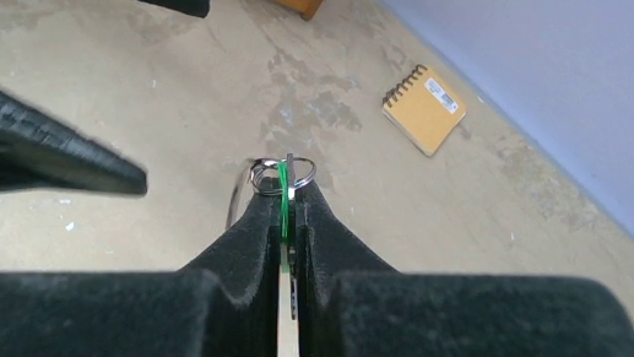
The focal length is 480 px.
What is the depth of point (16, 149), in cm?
11.1
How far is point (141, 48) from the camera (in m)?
0.486
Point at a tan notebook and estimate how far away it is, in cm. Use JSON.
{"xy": [422, 104], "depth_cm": 58.0}
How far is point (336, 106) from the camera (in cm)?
54.5
